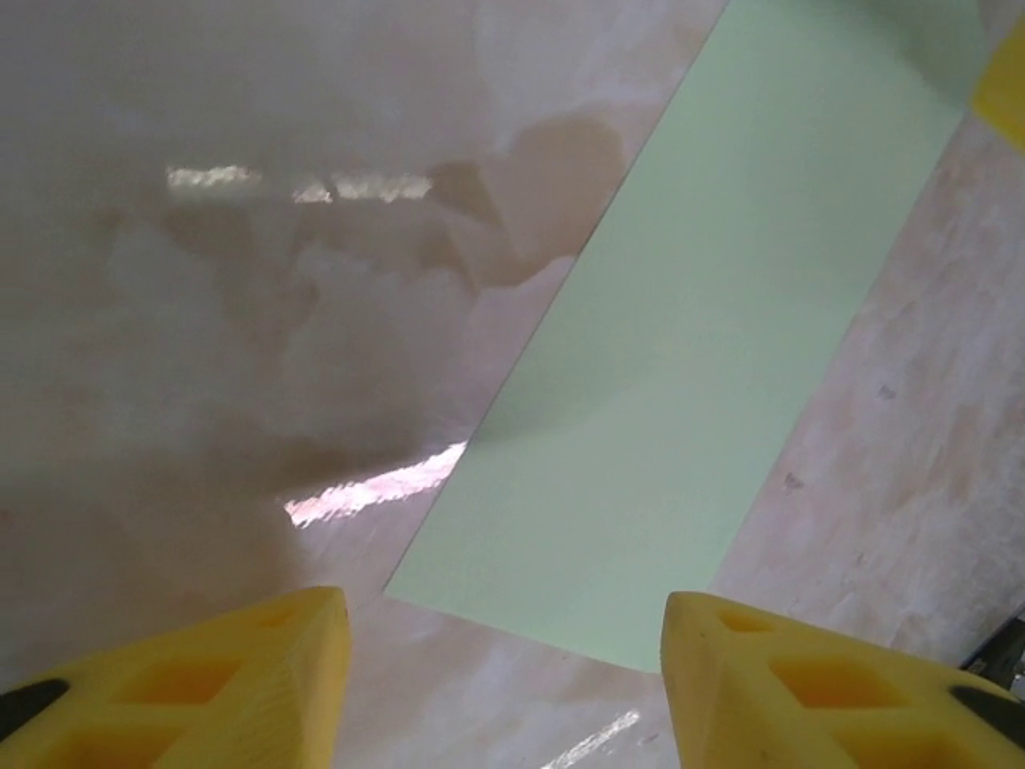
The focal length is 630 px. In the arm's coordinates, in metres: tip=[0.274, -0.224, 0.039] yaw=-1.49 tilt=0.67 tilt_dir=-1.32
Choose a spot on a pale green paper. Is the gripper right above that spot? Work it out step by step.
Pale green paper: pixel (599, 495)
Where the gripper would land: (419, 541)
Gap right in the image ≈ 0.044 m
Gap up in the image ≈ -0.005 m (measured parallel to the ground, though from here the point appears above the landing spot)
Image right, in the arm's axes = (cos(yaw), sin(yaw)) = (cos(-1.49), sin(-1.49)) = (0.081, -0.997)
Image up, in the arm's axes = (-sin(yaw), cos(yaw)) = (0.997, 0.081)
Move = gap right * image right + gap up * image up = 0.044 * (0.081, -0.997) + (-0.005) * (0.997, 0.081) = (-0.001, -0.044) m
Goal = tip + move = (0.274, -0.224) + (-0.001, -0.044) = (0.273, -0.268) m
Distance to move = sqrt((-0.001)^2 + (-0.044)^2) = 0.044 m
Lined up (within 0.02 m)? 0.044 >= 0.02, so no
